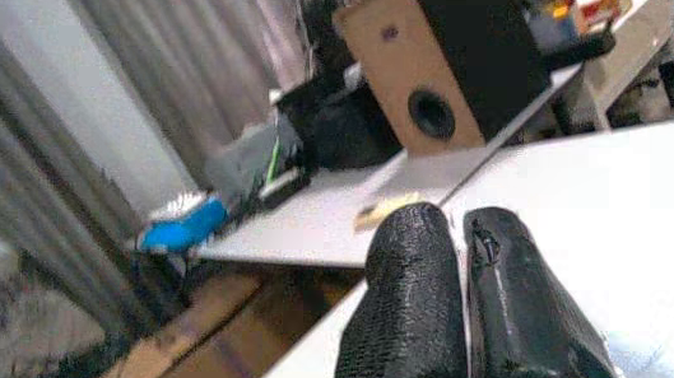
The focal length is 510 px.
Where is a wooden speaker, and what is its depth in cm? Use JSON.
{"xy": [440, 38], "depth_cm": 84.1}
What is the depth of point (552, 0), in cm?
116.5
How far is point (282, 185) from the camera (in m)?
1.24
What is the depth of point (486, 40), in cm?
90.5
